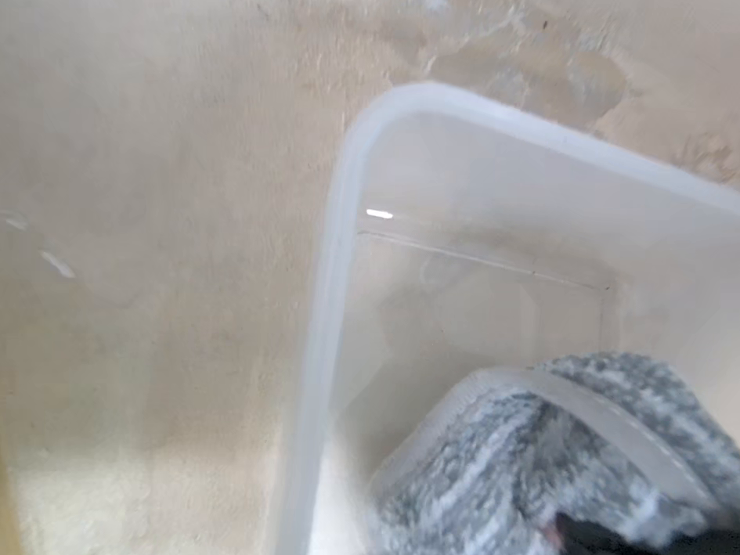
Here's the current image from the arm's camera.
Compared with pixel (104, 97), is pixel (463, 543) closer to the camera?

Yes

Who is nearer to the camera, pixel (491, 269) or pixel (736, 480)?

Pixel (736, 480) is closer.

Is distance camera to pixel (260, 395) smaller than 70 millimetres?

No

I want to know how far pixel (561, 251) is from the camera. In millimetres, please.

192 millimetres or so.

